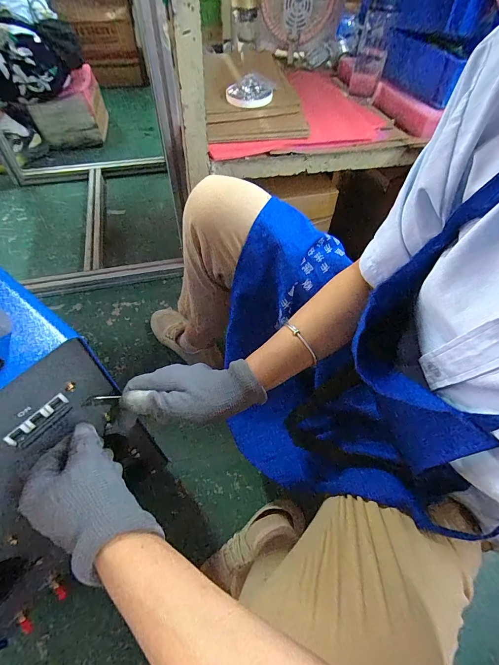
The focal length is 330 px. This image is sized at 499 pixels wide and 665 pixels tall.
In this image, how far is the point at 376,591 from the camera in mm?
267

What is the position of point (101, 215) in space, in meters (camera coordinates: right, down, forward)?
(-0.497, -0.395, 1.106)

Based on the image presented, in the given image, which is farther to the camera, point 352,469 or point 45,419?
point 352,469

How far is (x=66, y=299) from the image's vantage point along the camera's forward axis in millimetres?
905

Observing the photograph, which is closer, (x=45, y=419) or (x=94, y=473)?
(x=94, y=473)

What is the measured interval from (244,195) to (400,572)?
1.479 feet

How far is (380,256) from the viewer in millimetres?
340

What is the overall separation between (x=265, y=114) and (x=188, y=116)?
0.720ft

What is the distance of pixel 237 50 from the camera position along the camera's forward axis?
858 mm

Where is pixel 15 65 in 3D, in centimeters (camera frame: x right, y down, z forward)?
(-79.0, -90.1, 111.1)

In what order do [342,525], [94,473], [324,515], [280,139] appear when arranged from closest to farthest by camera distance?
[94,473]
[342,525]
[324,515]
[280,139]

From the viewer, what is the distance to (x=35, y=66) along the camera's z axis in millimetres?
1141

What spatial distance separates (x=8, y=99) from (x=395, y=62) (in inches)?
50.59

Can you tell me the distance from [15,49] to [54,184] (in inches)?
16.48

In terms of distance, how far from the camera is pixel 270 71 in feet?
3.19

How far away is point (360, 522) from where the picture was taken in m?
0.32

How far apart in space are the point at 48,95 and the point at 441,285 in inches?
62.59

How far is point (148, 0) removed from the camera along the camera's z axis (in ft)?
1.56

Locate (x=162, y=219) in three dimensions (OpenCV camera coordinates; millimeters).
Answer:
(-304, -393, 1148)

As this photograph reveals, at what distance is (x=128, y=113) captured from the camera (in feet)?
4.81

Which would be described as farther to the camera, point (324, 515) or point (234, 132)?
point (234, 132)

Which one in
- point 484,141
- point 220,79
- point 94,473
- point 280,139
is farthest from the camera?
point 220,79

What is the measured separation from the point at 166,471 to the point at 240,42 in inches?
41.24
